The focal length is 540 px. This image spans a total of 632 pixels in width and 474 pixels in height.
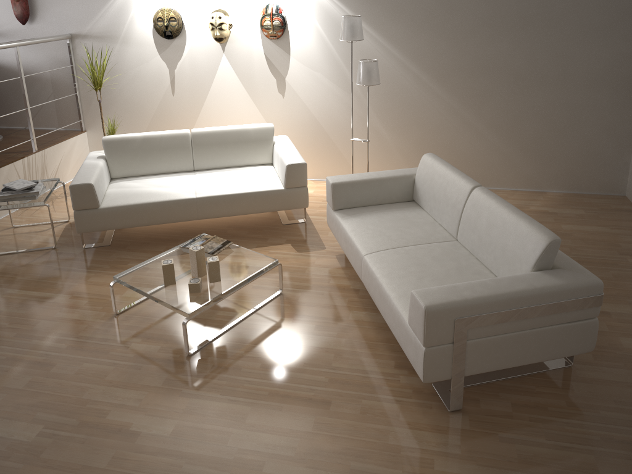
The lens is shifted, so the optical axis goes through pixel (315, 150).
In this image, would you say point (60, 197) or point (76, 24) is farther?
point (76, 24)

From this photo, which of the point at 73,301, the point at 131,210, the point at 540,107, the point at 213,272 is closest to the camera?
the point at 213,272

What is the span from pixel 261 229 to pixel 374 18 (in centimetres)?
217

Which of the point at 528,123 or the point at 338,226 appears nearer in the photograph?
the point at 338,226

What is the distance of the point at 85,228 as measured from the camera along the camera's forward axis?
402 cm

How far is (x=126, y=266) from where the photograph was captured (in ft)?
12.8

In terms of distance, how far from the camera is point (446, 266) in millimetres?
2996

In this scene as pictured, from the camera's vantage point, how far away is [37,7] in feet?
18.5

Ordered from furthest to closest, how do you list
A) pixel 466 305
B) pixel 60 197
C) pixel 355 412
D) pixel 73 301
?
pixel 60 197, pixel 73 301, pixel 355 412, pixel 466 305

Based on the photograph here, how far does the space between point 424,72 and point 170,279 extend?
301 centimetres

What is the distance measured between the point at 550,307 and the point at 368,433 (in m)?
1.00

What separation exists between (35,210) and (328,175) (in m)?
2.78

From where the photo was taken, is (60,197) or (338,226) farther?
(60,197)

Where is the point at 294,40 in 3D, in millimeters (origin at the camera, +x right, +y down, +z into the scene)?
(-204, -1056, 5183)

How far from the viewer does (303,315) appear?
10.8 feet

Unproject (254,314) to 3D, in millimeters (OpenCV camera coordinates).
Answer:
(-375, 1000, 3296)

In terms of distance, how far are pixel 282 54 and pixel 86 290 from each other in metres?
2.77

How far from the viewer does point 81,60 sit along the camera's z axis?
5.72 meters

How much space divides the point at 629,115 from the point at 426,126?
1.75m

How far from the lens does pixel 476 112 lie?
5.02 meters

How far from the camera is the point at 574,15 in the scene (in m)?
4.62

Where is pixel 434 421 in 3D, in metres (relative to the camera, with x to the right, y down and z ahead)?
(0.54, 1.23, 2.46)

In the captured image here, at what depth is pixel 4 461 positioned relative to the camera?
90.6 inches
